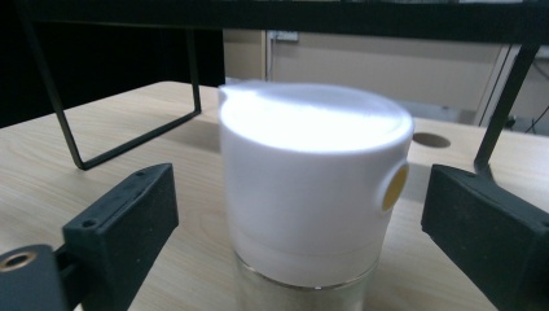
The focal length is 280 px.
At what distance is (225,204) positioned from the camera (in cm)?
31.7

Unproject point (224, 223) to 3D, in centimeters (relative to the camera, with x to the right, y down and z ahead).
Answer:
(-5.1, 7.0, 28.9)

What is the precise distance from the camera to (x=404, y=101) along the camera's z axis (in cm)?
157.0

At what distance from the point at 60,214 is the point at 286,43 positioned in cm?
163.8

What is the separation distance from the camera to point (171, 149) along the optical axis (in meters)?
0.43

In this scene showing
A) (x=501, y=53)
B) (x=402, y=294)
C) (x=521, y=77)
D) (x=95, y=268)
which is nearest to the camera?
(x=95, y=268)

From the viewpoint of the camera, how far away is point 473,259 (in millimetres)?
78

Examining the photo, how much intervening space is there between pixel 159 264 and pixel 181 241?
3.0cm

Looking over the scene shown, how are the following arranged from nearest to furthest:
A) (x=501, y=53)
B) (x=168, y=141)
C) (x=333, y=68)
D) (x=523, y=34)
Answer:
(x=523, y=34) → (x=168, y=141) → (x=501, y=53) → (x=333, y=68)

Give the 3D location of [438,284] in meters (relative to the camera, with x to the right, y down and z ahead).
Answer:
(0.136, 0.107, 0.231)

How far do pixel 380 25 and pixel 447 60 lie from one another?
1.50 metres

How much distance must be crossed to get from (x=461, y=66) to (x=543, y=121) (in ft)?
1.44

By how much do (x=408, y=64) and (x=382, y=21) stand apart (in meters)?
1.50

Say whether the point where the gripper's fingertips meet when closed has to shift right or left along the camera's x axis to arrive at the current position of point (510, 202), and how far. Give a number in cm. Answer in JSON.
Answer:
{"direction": "right", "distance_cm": 5.1}

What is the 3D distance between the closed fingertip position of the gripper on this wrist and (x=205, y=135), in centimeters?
38.6

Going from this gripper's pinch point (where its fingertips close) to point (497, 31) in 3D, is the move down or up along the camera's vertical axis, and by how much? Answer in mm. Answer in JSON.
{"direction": "up", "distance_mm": 78}

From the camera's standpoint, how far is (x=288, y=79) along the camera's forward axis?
5.974 feet

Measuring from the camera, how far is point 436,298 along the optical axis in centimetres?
22.0

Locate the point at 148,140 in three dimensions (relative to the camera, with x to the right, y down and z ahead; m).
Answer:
(-0.201, -0.023, 0.449)

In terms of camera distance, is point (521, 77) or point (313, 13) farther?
point (521, 77)

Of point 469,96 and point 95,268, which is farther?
point 469,96

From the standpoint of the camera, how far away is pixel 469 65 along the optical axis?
136.6cm

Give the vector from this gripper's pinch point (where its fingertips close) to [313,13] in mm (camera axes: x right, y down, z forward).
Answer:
(19, -105, 82)

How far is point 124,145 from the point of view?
424 millimetres

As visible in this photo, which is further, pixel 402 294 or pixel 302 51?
pixel 302 51

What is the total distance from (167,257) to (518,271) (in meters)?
0.25

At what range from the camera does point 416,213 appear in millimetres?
310
